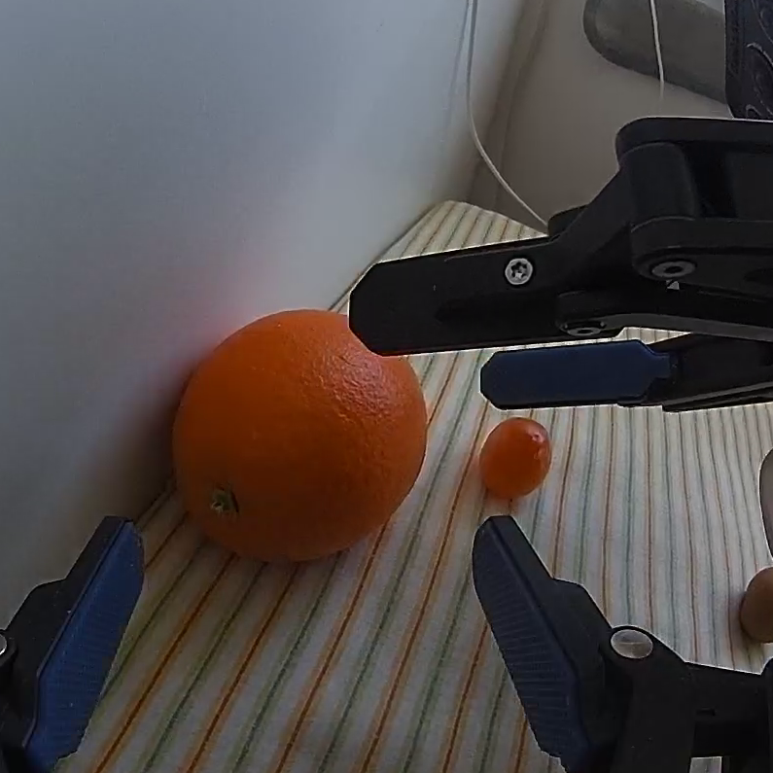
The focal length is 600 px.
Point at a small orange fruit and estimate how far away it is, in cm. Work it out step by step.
Location: (515, 457)
Endpoints: (494, 499), (534, 420)
Apparent size = sqrt((534 - 494)^2 + (499 - 420)^2) = 89 px
Physical size ≈ 2.8 cm
Distance = focal length * physical size / apparent size = 600 * 2.8 / 89 = 18.9 cm
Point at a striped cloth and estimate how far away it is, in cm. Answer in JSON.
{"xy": [320, 744], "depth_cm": 11.6}
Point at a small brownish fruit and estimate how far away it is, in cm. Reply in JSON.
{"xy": [770, 603], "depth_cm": 14.4}
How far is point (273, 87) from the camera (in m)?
0.13
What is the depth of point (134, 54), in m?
0.08
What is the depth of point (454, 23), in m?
0.24
